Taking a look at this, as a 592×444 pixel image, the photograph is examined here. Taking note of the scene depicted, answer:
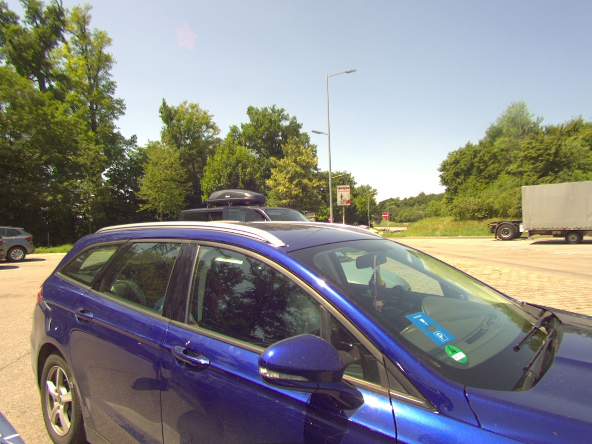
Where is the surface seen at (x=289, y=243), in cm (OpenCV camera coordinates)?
(-5, 14, 256)

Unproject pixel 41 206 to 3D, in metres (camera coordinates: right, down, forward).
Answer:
(-20.37, -1.20, 28.39)

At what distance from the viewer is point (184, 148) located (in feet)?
145

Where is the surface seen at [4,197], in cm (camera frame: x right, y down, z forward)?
(-2012, -168, 2435)

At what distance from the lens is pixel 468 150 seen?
49058 mm

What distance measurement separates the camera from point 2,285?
9.08 metres

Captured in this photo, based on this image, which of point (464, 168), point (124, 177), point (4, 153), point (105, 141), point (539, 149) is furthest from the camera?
point (464, 168)

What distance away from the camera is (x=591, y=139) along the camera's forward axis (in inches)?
1601

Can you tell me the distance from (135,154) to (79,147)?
18782 mm

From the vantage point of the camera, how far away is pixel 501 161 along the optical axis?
48349mm

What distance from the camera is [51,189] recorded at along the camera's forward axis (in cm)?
2407

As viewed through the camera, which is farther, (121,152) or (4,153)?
(121,152)

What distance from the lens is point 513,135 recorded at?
44.5 metres

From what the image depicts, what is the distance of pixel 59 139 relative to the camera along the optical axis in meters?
25.3

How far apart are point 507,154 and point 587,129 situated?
8789 millimetres

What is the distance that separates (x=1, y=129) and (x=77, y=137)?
5893 millimetres

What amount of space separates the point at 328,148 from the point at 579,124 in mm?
31934

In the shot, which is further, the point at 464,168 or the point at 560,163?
the point at 464,168

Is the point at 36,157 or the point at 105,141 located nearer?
the point at 36,157

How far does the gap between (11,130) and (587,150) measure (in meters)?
49.8

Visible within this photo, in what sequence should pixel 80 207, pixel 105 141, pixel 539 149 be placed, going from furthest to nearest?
1. pixel 539 149
2. pixel 105 141
3. pixel 80 207

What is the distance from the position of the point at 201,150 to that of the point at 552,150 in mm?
38546

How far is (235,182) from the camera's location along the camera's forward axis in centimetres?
3411
